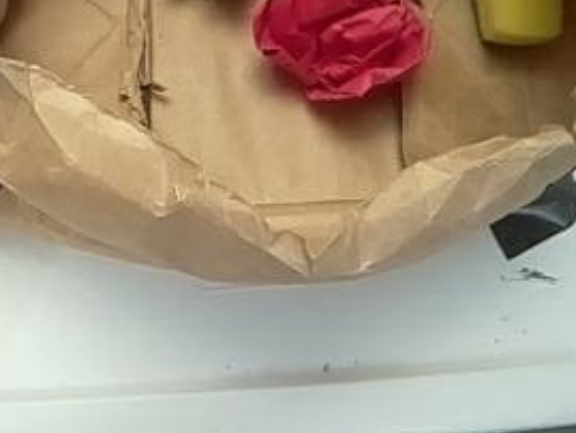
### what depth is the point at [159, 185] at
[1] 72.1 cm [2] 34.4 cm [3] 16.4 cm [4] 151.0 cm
[3] 16.4 cm

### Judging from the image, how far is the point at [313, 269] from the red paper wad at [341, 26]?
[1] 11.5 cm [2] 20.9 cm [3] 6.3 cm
[1] 11.5 cm

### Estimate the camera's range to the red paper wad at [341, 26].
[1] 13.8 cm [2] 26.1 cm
[2] 26.1 cm

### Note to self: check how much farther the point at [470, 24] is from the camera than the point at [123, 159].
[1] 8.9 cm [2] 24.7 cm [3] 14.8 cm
[3] 14.8 cm

